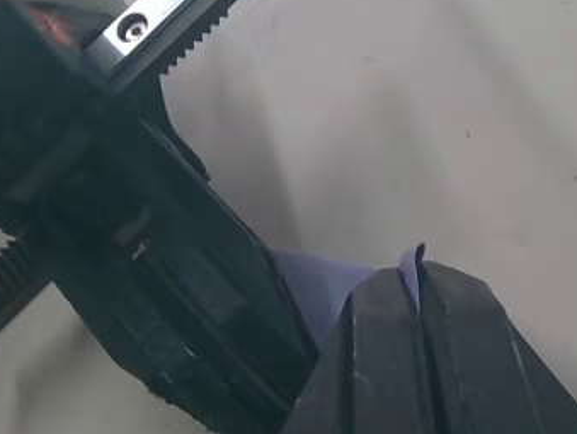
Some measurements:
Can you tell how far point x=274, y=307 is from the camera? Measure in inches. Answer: 4.9 in.
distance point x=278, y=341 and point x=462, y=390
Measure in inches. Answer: 2.3 in.
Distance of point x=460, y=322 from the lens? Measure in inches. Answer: 2.9 in.
